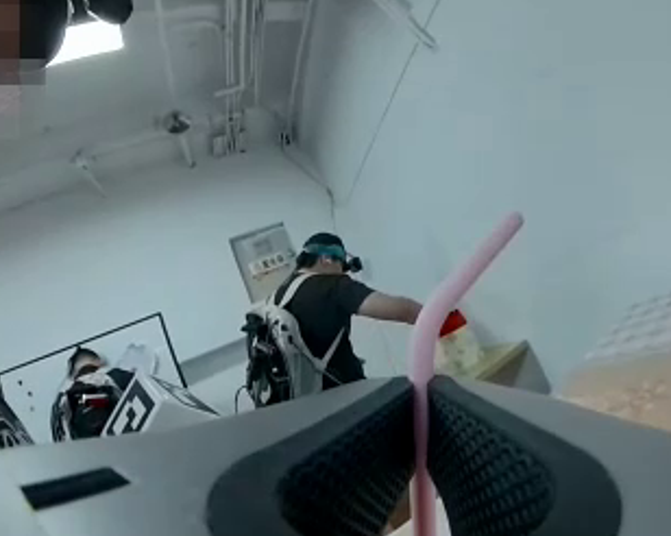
1. At what distance from the camera does the surface at column 260, row 175 appear?
1. 230.9 centimeters 2. 373.7 centimeters
1
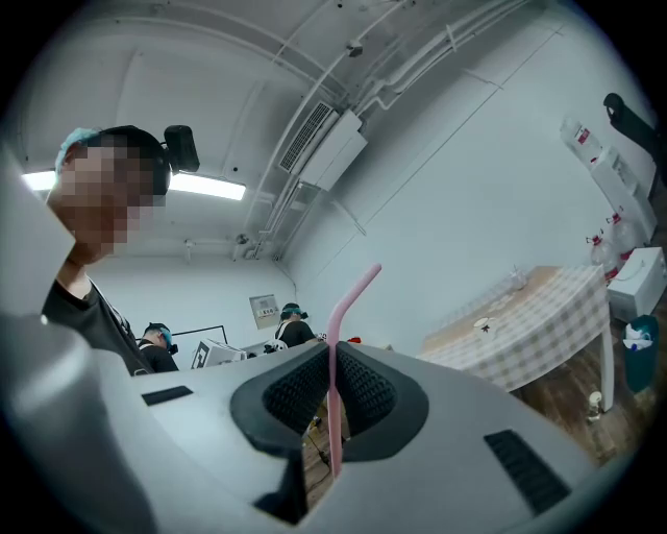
2. At what distance from the camera does the surface at column 222, row 144 appear?
1. 113.9 centimeters 2. 35.5 centimeters 3. 63.6 centimeters 4. 19.8 centimeters
1
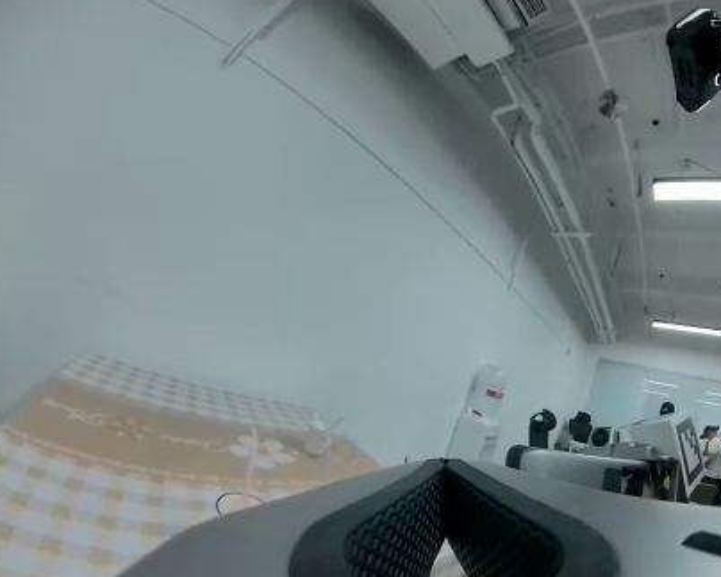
3. At what distance from the camera does the surface at column 559, row 333 appear?
1. 269.5 centimeters 2. 402.5 centimeters
1
